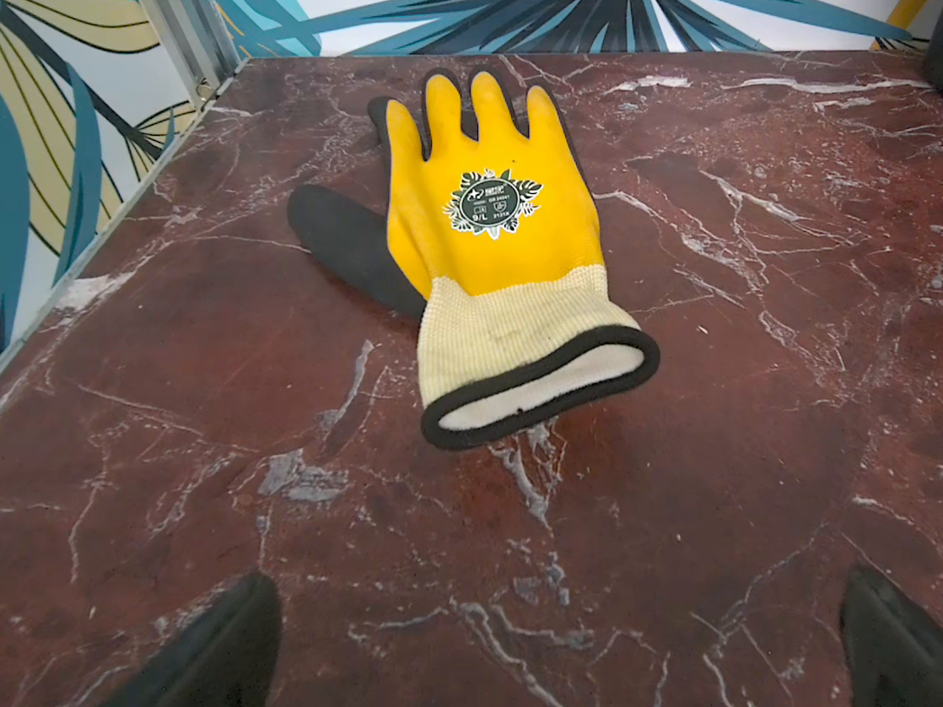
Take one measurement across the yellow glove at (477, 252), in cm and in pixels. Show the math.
Physical size ~ 8.9 cm
Endpoints: (407, 279), (595, 208)
Apparent size = sqrt((595 - 407)**2 + (279 - 208)**2) = 201 px
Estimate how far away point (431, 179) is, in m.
0.280
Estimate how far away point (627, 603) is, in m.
0.171
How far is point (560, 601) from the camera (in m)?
0.172
